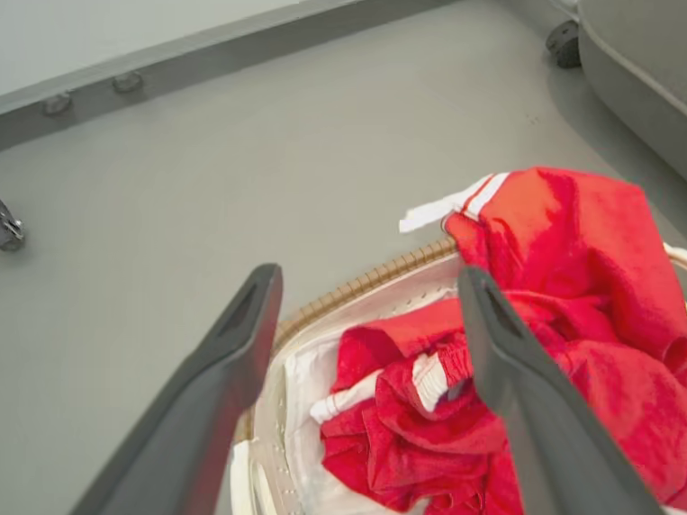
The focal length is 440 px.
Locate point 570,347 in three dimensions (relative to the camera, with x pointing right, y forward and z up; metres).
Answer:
(0.122, 0.231, -0.049)

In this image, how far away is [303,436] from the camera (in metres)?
0.289

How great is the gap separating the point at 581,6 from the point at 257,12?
1.204 feet

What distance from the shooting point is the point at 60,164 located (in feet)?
1.718

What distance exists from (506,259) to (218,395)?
0.791 feet

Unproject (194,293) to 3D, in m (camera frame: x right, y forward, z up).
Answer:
(-0.146, 0.435, -0.036)

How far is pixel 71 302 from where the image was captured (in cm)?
43.5

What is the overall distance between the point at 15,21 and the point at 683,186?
722 millimetres

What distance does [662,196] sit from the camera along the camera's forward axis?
47.1cm

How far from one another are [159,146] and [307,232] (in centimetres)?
22.3

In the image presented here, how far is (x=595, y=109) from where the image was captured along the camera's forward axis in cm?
54.1

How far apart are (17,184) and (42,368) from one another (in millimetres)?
240

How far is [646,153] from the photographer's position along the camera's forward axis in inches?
19.77

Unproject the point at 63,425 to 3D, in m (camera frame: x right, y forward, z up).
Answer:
(-0.241, 0.378, -0.145)

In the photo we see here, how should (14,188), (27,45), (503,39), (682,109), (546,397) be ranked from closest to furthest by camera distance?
(546,397)
(682,109)
(27,45)
(14,188)
(503,39)

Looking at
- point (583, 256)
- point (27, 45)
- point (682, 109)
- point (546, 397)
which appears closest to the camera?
point (546, 397)

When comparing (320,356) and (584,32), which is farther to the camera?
(584,32)

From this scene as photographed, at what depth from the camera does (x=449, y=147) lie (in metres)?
0.516

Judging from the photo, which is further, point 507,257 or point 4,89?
point 4,89

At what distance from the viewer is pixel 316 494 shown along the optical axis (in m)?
0.286

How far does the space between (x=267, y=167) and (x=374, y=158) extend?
0.123 metres

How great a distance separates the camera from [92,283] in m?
0.444
